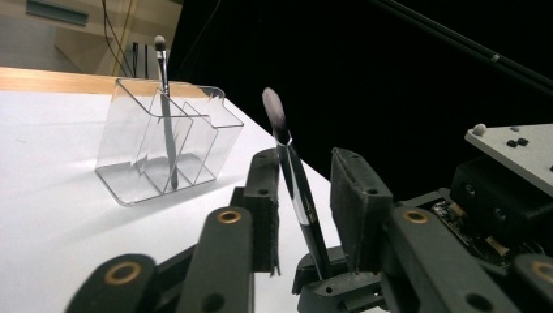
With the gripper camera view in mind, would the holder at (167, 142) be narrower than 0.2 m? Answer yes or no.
Yes
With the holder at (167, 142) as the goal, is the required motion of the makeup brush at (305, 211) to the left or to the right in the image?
Left
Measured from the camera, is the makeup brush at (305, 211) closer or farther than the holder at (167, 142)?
Closer
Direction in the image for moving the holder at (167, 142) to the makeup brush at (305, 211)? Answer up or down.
Down
